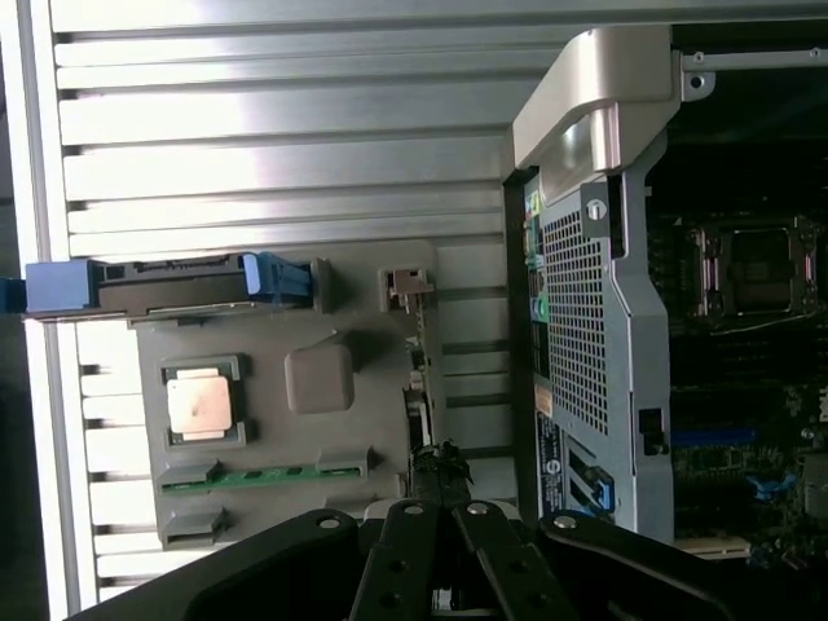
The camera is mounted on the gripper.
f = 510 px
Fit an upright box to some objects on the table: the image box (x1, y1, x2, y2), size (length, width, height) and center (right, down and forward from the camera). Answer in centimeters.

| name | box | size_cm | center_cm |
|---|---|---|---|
| metal computer case | [502, 27, 682, 541] | [25.7, 4.4, 16.8] | [9.7, 1.2, 29.3] |

